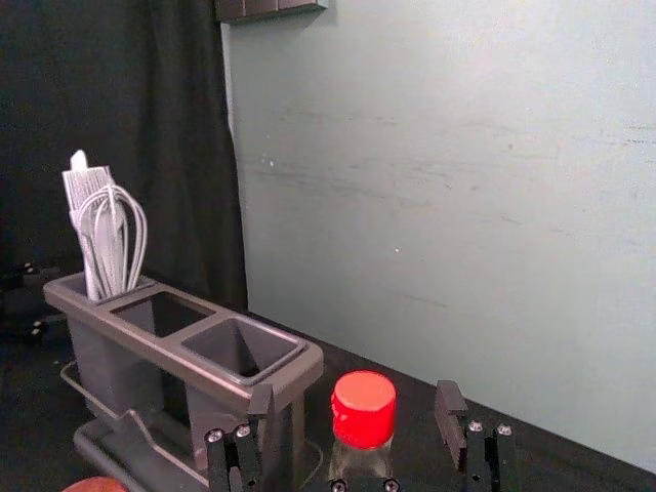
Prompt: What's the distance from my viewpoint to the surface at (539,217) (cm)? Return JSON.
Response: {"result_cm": 62.3}

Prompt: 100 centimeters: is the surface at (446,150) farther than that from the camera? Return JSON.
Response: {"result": false}

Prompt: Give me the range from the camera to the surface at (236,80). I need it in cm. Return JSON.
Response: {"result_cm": 90.4}

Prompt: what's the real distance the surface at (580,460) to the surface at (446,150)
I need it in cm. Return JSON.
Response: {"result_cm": 47.8}

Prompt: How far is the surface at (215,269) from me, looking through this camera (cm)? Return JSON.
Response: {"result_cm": 101.1}

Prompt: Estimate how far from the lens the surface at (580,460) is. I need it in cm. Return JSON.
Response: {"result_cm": 36.2}

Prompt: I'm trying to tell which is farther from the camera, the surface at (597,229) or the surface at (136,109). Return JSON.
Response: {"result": "surface at (136,109)"}

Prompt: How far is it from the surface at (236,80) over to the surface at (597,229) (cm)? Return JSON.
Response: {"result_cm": 76.3}

